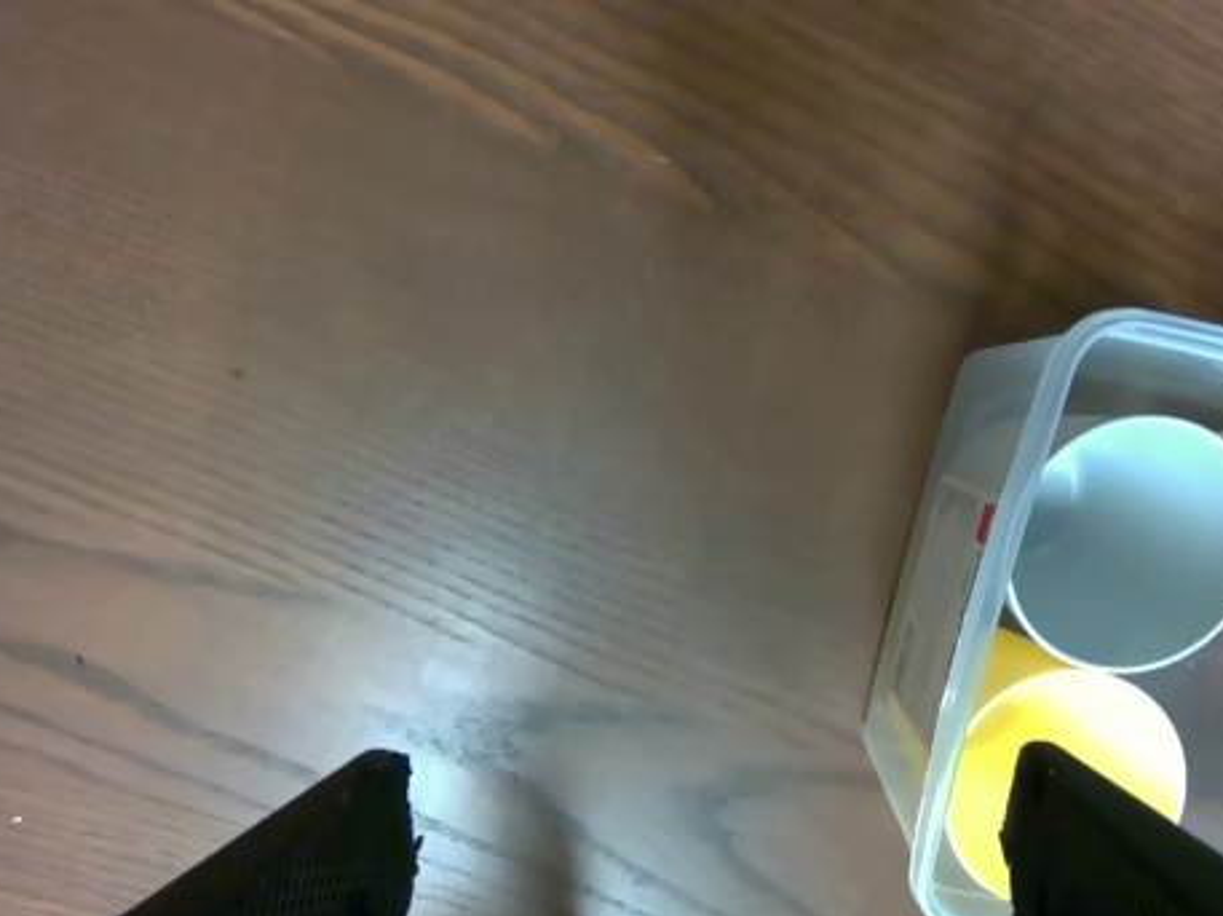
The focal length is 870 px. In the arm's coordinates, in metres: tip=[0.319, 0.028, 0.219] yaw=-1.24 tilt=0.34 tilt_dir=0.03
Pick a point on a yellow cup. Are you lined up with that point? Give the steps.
Yellow cup: at (1074, 708)
Going straight down, the gripper lands at: (627, 491)
Offset right in the image ≈ 0.140 m
Offset up in the image ≈ -0.060 m
Image right, in the arm's axes = (cos(yaw), sin(yaw)) = (cos(-1.24), sin(-1.24)) = (0.325, -0.946)
Image up, in the arm's axes = (-sin(yaw), cos(yaw)) = (0.946, 0.325)
Move = offset right × image right + offset up × image up = 0.140 × (0.325, -0.946) + (-0.060) × (0.946, 0.325) = (-0.011, -0.152) m
Target = tip + move = (0.319, 0.028) + (-0.011, -0.152) = (0.308, -0.124) m
Distance to move = √((-0.011)² + (-0.152)²) = 0.152 m
Lined up (within 0.02 m)? 0.152 ≥ 0.02, so no
